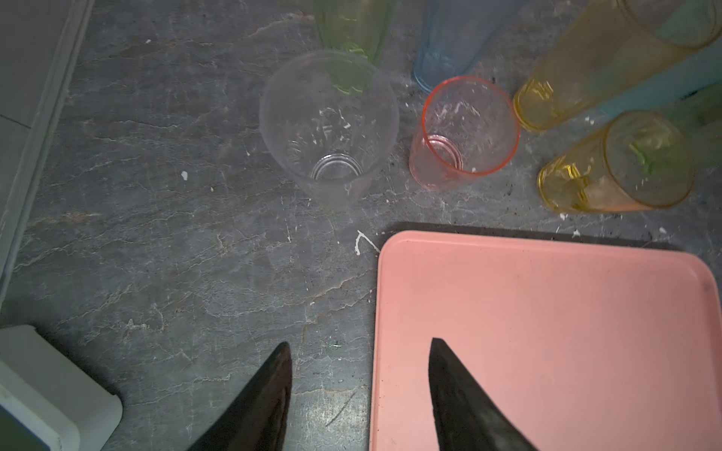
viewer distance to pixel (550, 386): 26 cm
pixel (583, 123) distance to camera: 33 cm
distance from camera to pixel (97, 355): 25 cm
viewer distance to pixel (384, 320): 26 cm
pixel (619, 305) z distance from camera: 28 cm
